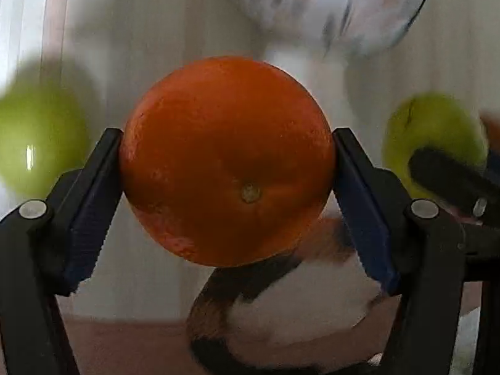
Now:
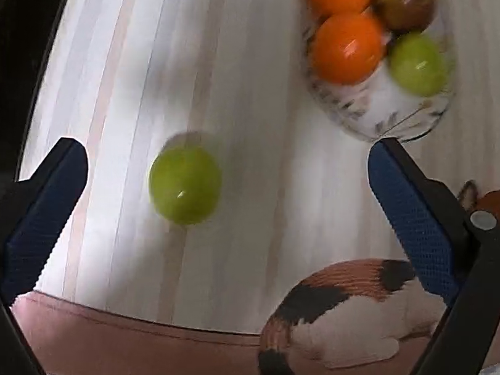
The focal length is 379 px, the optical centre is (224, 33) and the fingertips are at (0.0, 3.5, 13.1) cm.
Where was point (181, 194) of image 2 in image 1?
[28, 148]
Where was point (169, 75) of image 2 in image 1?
out of view
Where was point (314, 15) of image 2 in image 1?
out of view
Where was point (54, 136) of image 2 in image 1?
out of view
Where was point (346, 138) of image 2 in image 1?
[279, 51]
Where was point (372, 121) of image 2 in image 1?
[318, 18]
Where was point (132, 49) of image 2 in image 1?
out of view
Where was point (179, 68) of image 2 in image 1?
out of view
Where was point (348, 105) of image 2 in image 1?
out of view
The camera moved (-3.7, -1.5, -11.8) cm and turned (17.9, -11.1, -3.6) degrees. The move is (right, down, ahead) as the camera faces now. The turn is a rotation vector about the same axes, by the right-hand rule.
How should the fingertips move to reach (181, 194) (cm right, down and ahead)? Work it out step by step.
Same point in image 1: (28, 148)
Lens distortion: too large to triangulate
Depth by eye: about 26.4 cm
Right of the camera: about -3.2 cm
Down from the camera: about 12.0 cm
From the fingertips = (right, down, depth) - fingertips = (-3.2, 12.0, 26.4) - (0.0, 3.5, 13.1) = (-3.2, 8.5, 13.3) cm
Between the fingers? no
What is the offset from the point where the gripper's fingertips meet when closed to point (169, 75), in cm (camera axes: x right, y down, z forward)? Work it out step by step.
Same point in image 1: out of view, so can't triangulate
Depth by eye: about 35.2 cm
Right of the camera = (x - centre x) * depth / focal length = (169 - 224) * 35.2 / 379 = -5.1 cm
Down from the camera = (y - centre y) * depth / focal length = (75 - 33) * 35.2 / 379 = 3.9 cm
From the fingertips = (right, down, depth) - fingertips = (-5.1, 3.9, 35.2) - (0.0, 3.5, 13.1) = (-5.1, 0.4, 22.1) cm
Between the fingers? no
